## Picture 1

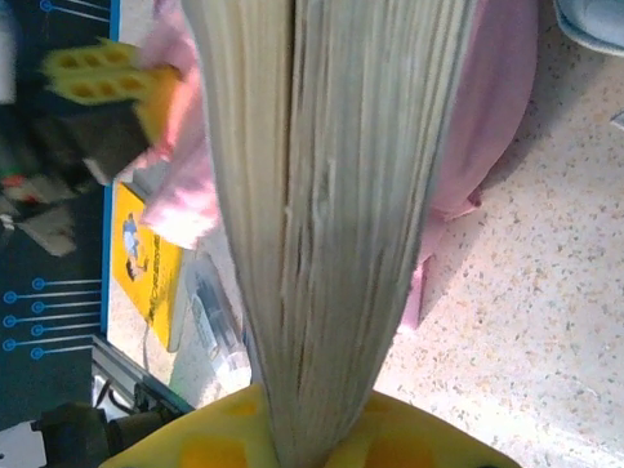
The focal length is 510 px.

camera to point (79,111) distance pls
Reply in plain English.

It's about 223 mm away.

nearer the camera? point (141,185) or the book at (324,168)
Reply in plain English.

I'd say the book at (324,168).

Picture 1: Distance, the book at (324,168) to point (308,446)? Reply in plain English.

It's about 37 mm.

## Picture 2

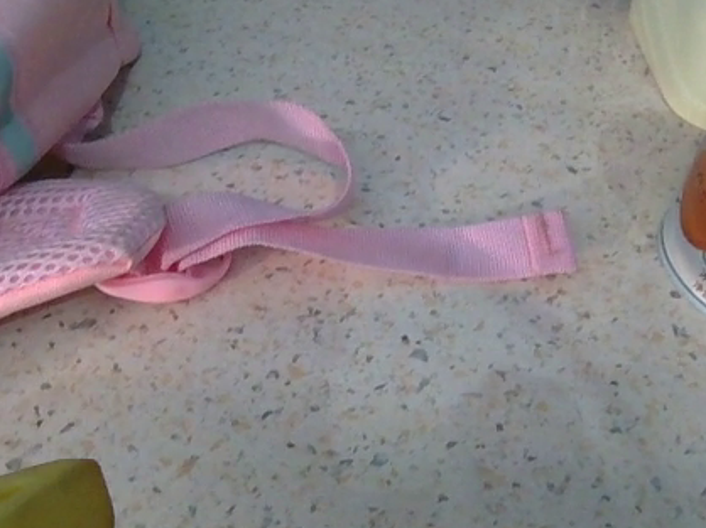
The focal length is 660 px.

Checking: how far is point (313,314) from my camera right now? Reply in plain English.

I'd estimate 209 mm.

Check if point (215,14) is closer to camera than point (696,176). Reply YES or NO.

NO

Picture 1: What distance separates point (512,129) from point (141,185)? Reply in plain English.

I get 523 mm.

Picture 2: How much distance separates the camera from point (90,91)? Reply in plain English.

Somewhere near 253 mm.

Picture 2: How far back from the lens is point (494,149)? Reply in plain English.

About 263 mm from the camera.

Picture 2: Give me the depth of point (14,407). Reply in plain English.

That's 190 mm.

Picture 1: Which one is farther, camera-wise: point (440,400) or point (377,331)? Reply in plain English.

That would be point (440,400).

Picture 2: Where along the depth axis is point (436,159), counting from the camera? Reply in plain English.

Approximately 259 mm.

